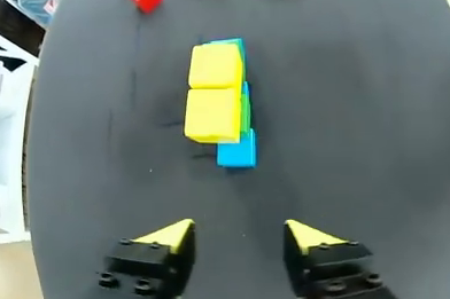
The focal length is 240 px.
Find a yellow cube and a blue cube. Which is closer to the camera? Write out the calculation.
Yellow cube: pixel (212, 109), depth ≈ 14.7 cm
Blue cube: pixel (233, 155), depth ≈ 19.8 cm
Compare the depths: 14.7 < 19.8
Answer: yellow cube
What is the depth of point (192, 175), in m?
0.231
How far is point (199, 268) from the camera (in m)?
0.210
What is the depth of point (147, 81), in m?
0.259
